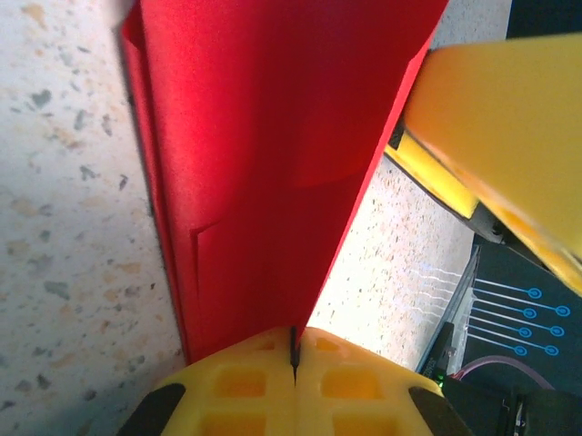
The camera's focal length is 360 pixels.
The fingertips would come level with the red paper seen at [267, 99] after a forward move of 0.4 inches.
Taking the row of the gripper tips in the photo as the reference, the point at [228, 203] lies above it.
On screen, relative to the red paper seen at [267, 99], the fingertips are lower.
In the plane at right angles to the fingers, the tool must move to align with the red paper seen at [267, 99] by 0.2 inches to the left and 2.4 inches up.
